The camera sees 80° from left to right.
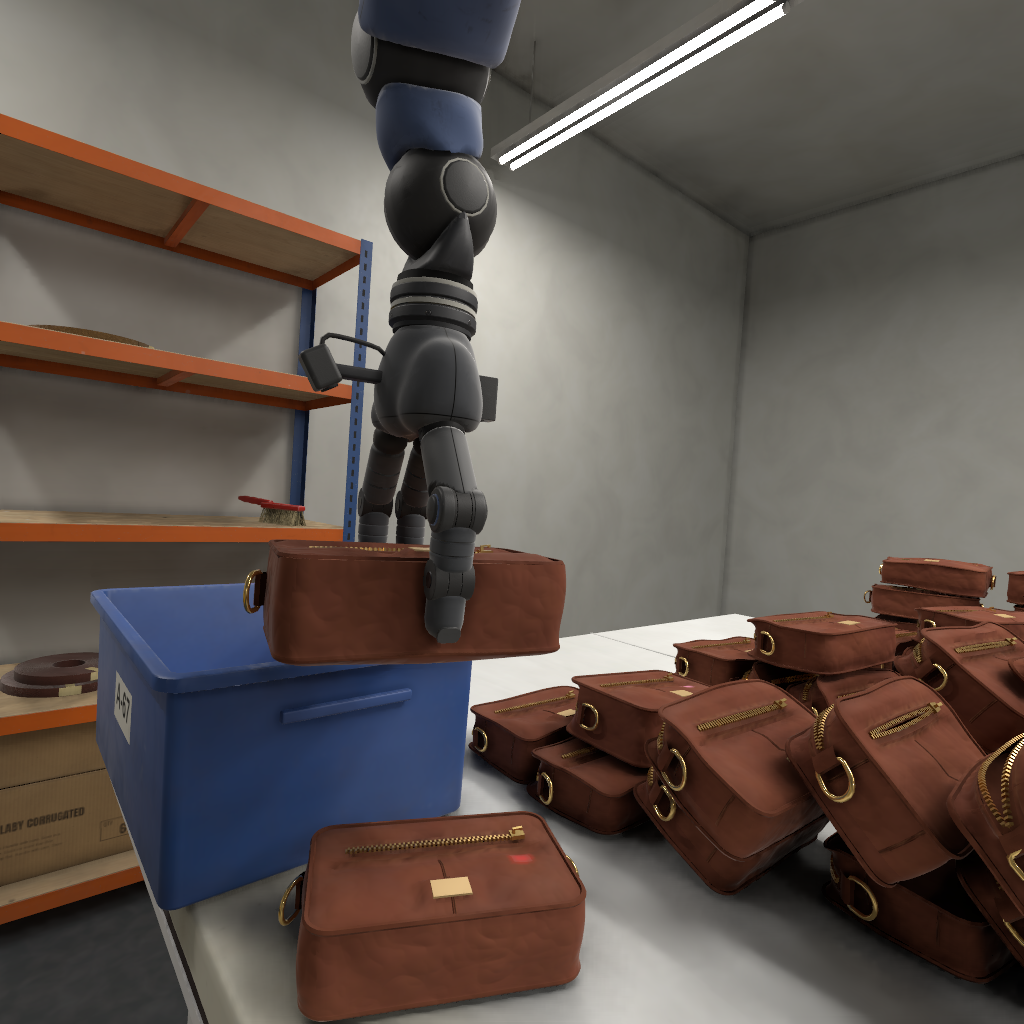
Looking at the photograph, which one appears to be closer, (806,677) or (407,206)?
(407,206)

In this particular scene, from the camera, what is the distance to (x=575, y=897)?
40.8 cm

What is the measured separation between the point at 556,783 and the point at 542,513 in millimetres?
2337

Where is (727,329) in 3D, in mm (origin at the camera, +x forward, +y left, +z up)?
(3896, -1392, 1179)

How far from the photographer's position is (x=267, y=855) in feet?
1.607

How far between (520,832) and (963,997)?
12.70 inches

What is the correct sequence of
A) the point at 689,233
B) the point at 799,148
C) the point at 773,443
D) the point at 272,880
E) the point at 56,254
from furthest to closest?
the point at 773,443 → the point at 689,233 → the point at 799,148 → the point at 56,254 → the point at 272,880

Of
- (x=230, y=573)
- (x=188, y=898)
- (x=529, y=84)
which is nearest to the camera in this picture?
(x=188, y=898)

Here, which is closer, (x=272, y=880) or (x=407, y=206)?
(x=407, y=206)

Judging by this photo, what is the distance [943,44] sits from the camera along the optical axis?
7.517 feet

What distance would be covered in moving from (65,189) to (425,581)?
184.3 centimetres

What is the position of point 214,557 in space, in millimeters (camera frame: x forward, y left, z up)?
(2000, 986, -151)

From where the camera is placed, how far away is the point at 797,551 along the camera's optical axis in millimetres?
3680

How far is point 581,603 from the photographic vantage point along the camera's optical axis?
3166 mm

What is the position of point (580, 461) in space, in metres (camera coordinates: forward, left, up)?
(3.094, -0.351, 0.259)

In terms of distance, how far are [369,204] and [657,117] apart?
59.58 inches

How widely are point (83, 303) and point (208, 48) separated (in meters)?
0.916

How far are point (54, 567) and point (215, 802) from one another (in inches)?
65.69

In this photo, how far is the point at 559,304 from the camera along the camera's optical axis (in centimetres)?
293.1

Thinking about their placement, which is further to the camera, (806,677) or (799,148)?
(799,148)

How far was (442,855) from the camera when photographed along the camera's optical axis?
45.5cm

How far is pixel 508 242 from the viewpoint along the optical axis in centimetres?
270.7

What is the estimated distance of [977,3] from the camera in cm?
210.2
